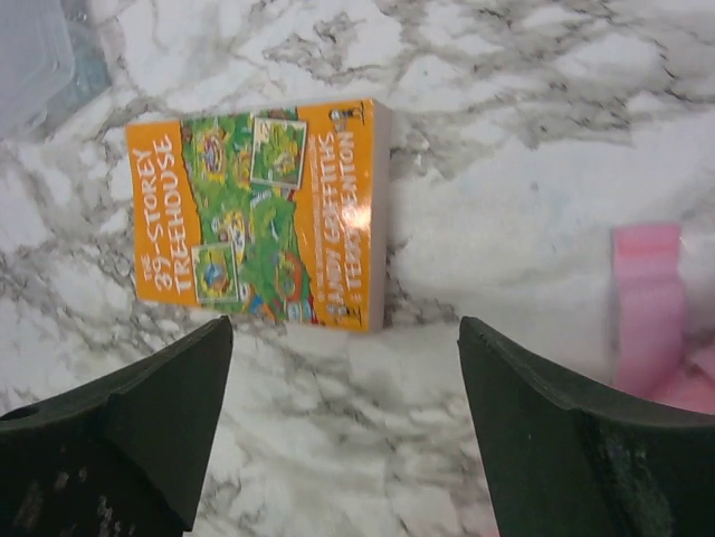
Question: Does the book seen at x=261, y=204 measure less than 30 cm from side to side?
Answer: Yes

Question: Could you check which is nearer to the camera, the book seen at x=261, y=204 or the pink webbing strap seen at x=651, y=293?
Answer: The pink webbing strap

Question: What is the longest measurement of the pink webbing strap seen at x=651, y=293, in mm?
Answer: About 80 mm

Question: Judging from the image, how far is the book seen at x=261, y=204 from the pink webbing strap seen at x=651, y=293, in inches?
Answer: About 8.6 in

